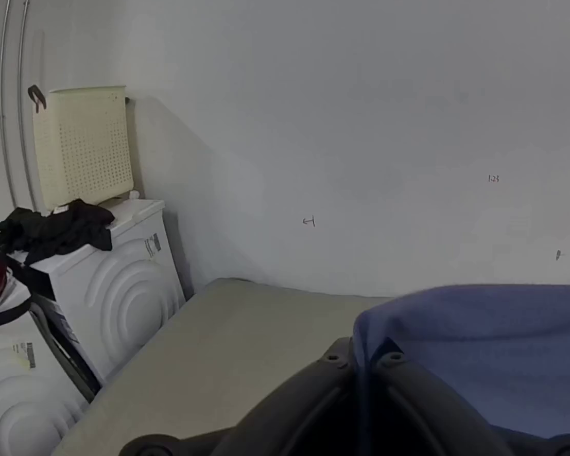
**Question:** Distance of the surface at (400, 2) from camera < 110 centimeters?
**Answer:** yep

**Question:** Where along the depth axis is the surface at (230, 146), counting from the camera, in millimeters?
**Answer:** 1073 millimeters

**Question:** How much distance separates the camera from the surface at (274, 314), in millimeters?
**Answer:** 997 millimeters

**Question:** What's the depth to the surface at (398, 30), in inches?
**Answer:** 28.2 inches

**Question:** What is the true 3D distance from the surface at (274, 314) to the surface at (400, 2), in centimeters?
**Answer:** 111.2 centimeters

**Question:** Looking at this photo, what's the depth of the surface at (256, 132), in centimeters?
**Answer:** 101.6 centimeters

